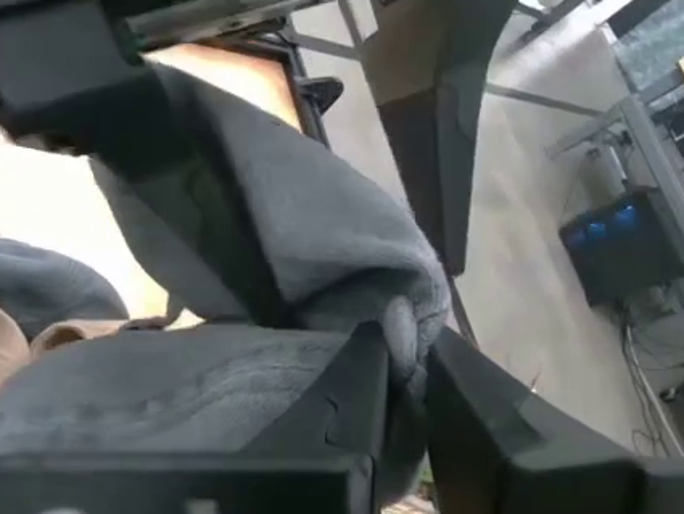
Checking: how far is the surface at (193,149) from my camera right now?
Around 0.11 meters
How much is the distance from the surface at (193,149) to the surface at (475,281)?
Around 2.23 meters
Checking: how far is the surface at (639,389) from the surface at (604,432)?
Around 0.53 meters
